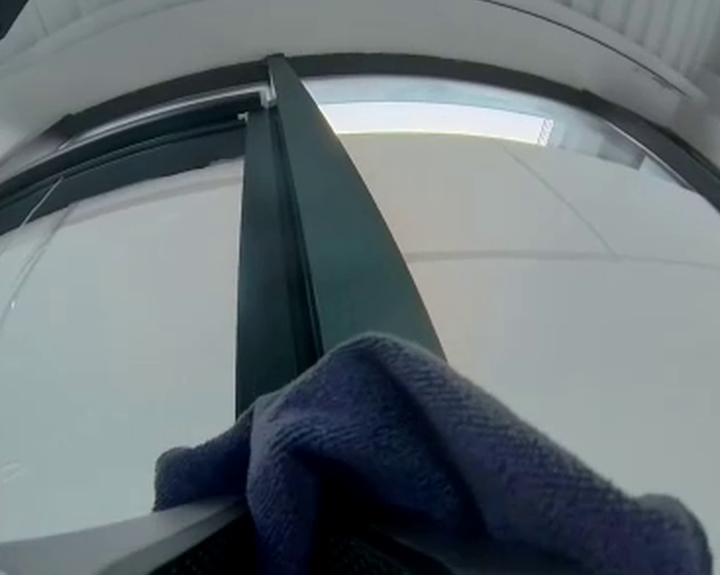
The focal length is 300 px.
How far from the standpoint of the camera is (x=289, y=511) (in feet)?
0.23

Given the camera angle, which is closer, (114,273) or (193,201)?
(114,273)

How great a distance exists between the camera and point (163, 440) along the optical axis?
0.17 meters

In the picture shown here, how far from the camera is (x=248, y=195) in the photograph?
261 mm

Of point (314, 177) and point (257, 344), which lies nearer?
point (257, 344)

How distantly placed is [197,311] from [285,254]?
13.8cm

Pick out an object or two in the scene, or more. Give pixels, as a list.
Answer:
- dark blue cloth (444, 471)

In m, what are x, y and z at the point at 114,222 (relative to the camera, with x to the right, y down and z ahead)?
(-0.386, -0.128, 0.386)

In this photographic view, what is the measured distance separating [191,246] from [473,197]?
16.29 inches

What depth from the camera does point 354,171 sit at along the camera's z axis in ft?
0.89

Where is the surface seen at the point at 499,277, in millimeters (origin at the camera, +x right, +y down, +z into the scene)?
(159, -15, 344)

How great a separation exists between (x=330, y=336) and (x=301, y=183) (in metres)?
0.16

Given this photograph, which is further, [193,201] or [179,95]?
[179,95]

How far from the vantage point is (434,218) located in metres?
0.41

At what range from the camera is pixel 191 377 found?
21.8 cm

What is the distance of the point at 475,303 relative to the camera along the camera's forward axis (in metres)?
0.31

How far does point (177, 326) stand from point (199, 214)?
0.684 feet

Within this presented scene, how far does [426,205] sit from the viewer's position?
436 mm
